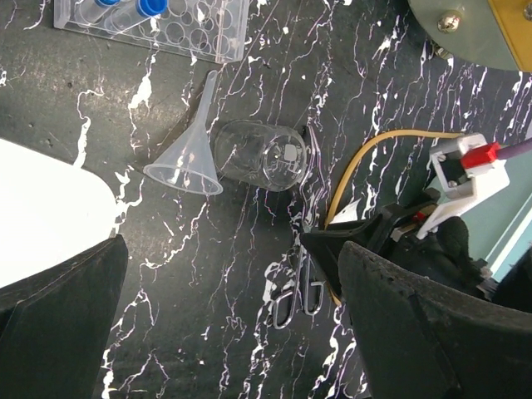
I want a half-size crop that excludes the funnel located at (181, 168). Which half do I discard, left or right? -> left
Using a camera frame where z increases straight out from the lens, is the z value of the funnel located at (181, 168) smaller than that of the metal scissors located at (302, 288)? -> yes
With fake shallow focus locked on the nearest part of the scene, which of the metal scissors located at (302, 288) or the funnel located at (181, 168) would look softer? -> the metal scissors
If you slide a card upward over the picture from the bottom, which of the funnel located at (181, 168) or the metal scissors located at (302, 288) disappears sooner? -> the metal scissors
Which direction, left or right as seen by the camera, moves the metal scissors located at (302, 288) horizontally farther from the funnel located at (181, 168)? -> right
